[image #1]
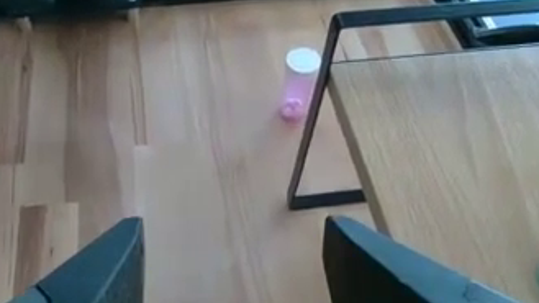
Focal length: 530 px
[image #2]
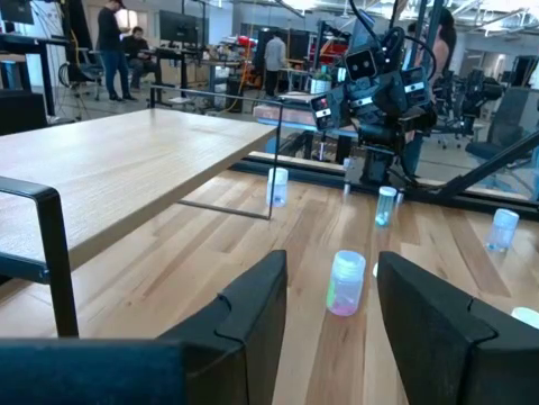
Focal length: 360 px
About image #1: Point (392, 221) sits 0.243 m from the camera.
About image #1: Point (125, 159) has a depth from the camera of 0.416 m.
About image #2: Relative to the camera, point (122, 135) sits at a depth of 0.401 m.
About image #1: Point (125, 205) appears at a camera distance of 0.392 m.
